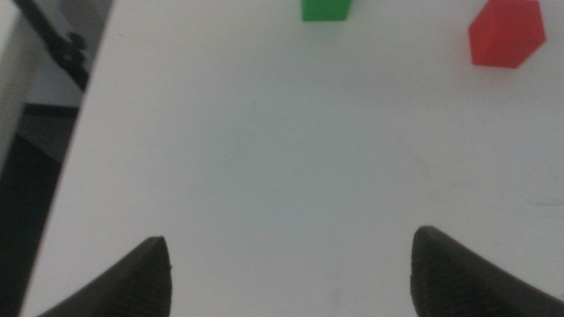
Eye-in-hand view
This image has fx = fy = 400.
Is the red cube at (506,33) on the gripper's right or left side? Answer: right
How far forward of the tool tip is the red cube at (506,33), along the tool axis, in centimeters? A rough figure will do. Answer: 30
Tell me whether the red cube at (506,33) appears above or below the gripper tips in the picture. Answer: above
